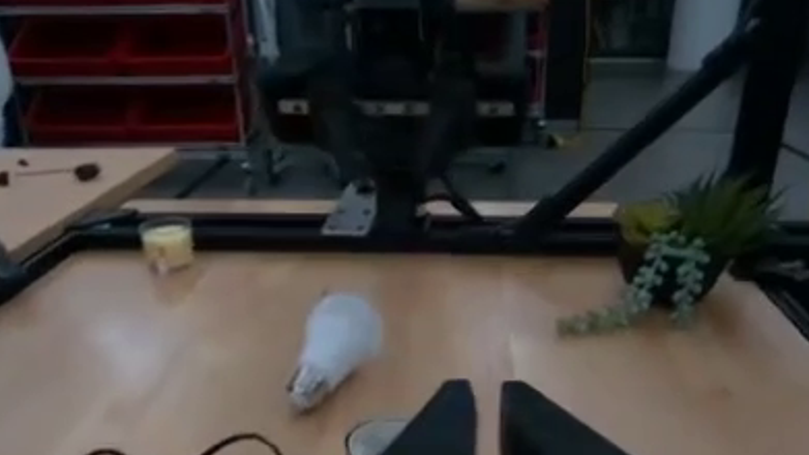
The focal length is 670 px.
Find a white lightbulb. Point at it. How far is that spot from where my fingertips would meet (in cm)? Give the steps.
Where the fingertips would meet: pixel (485, 410), depth: about 11.0 cm
White lightbulb: pixel (342, 331), depth: about 47.7 cm
Ahead = object depth - fingertip depth = 47.7 - 11.0 = 36.7 cm
Right of the fingertips: about -6.7 cm
Down from the fingertips: about 0.8 cm
Distance = sqrt(ahead^2 + right^2 + down^2) = sqrt(36.7^2 + (-6.7)^2 + 0.8^2) = 37.3 cm
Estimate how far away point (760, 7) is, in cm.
58.8
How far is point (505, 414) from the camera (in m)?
0.095
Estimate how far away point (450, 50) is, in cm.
47.4
